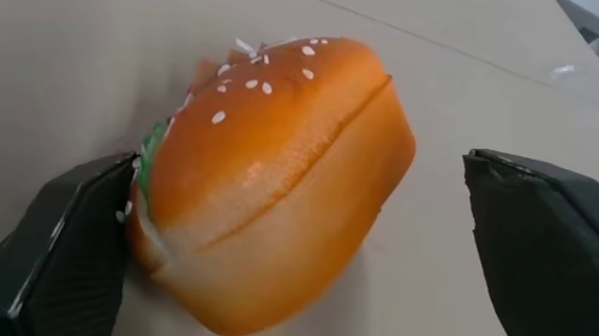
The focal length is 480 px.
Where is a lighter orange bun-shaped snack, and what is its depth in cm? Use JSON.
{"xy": [268, 179], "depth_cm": 7.6}
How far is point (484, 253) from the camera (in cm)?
9.0
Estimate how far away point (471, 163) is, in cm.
9.6
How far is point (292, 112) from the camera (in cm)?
8.2
